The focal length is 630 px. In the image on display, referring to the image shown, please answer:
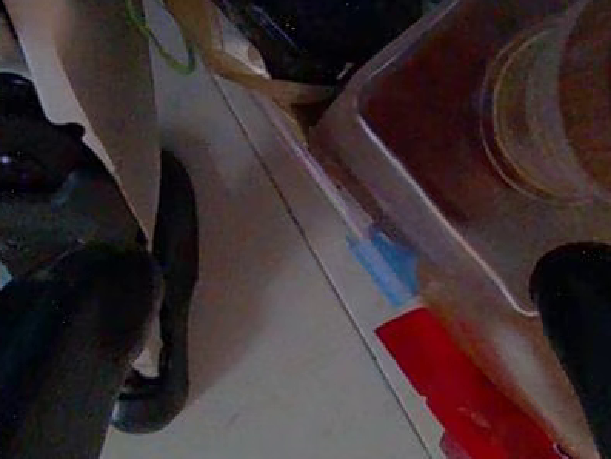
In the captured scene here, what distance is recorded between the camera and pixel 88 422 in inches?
3.15

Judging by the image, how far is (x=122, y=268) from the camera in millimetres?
90

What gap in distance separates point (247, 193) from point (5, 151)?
0.319m

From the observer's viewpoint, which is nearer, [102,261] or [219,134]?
[102,261]

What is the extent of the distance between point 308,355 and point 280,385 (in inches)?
1.38

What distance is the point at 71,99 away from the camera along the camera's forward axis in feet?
0.630

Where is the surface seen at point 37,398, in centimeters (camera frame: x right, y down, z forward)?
(-2.8, 1.8, 6.6)

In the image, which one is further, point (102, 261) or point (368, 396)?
point (368, 396)

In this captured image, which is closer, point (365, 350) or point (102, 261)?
point (102, 261)

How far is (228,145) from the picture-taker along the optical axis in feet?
1.727

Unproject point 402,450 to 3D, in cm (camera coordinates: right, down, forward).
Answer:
(8.0, 18.3, 52.6)

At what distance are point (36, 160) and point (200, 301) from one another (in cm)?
32.0

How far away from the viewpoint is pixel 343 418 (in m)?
0.523

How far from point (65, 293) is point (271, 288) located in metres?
0.449

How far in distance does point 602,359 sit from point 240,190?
17.95 inches

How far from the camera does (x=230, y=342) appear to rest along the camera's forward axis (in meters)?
0.518

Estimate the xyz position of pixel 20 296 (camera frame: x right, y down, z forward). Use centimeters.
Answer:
(-3.4, 0.8, 7.4)

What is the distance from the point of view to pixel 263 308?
1.712 feet

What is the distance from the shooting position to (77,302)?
3.01 inches

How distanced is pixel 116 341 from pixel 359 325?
0.448 meters

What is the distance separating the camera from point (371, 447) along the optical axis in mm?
515
